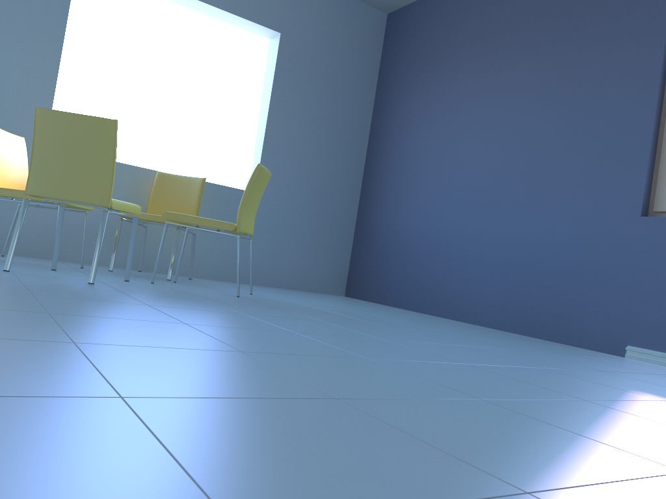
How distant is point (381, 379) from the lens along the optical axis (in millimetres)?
1219

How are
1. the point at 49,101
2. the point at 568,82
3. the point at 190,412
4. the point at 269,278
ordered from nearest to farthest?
the point at 190,412 → the point at 568,82 → the point at 49,101 → the point at 269,278

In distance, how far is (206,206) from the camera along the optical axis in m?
4.25

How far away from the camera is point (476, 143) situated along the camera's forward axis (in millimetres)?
3933

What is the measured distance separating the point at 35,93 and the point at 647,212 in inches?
142

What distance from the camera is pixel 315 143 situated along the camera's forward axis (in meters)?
4.73

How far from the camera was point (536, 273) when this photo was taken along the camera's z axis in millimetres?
3376

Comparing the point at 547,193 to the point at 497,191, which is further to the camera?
the point at 497,191

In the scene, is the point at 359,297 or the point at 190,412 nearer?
the point at 190,412

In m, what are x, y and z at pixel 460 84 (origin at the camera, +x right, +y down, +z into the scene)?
(0.92, -1.19, 4.15)

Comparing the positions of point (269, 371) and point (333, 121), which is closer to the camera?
point (269, 371)

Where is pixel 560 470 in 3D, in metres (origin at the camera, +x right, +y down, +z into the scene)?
(0.30, 0.29, 0.75)

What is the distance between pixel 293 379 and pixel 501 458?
1.41 feet

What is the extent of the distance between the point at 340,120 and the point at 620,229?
2.54 metres

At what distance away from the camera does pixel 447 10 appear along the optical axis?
4.39 m

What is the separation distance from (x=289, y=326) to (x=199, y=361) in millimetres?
857

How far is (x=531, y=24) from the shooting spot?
12.1 feet

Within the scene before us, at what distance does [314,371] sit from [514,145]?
2.88 m

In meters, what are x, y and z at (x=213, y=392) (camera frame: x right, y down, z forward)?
(-0.18, 0.22, 0.88)

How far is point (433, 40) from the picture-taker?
448 cm

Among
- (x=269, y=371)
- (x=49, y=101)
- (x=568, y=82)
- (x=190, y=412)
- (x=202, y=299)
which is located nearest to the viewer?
(x=190, y=412)

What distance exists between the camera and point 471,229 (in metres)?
3.86

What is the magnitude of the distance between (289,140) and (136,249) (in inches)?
57.5
